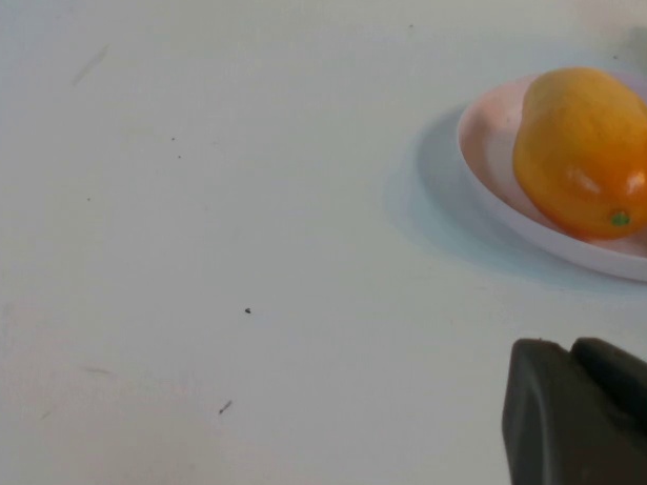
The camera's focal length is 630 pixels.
> Based on this photo, what's the distance between the orange fruit @ (585, 149) and the spot at pixel (421, 170)?
10.3cm.
> Based on this photo, what's the distance between the spot at pixel (362, 460) and the pink plate @ (491, 169)?
19.5cm.
> Based on this photo, what's the distance between the spot at pixel (467, 182) and the spot at pixel (593, 134)?
8.4cm.
